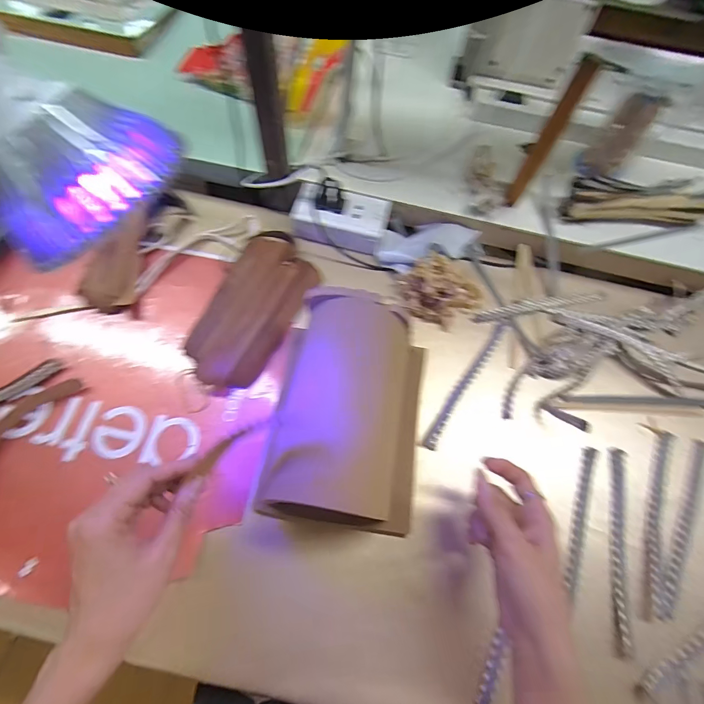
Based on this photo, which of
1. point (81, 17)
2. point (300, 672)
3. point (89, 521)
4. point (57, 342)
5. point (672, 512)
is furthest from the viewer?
point (81, 17)

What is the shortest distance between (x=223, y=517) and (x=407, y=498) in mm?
186

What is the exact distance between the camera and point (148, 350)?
17.83 inches

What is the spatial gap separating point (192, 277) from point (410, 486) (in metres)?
0.38

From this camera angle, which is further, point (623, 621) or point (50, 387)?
point (50, 387)

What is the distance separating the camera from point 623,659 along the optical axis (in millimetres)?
340

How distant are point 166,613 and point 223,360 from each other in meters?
0.24

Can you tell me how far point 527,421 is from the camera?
1.468ft

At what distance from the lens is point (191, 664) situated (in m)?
0.32

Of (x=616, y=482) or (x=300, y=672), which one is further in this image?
(x=616, y=482)

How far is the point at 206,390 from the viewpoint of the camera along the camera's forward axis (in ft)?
1.42

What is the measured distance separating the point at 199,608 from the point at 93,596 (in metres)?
0.13

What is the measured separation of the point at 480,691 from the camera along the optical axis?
1.077ft

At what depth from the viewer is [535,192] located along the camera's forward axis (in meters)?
0.52

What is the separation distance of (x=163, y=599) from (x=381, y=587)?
0.20 meters

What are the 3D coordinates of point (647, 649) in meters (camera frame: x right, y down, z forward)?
(0.270, 0.272, 0.344)

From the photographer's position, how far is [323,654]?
33.9 cm

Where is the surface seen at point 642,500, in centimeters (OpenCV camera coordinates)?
(31.0, 15.8, 40.0)

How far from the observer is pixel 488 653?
0.34 metres

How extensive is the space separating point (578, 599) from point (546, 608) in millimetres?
134

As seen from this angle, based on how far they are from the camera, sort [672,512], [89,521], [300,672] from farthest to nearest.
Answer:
[672,512], [300,672], [89,521]

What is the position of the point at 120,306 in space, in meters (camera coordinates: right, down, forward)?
(-0.286, -0.056, 0.464)

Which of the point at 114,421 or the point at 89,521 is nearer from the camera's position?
the point at 89,521
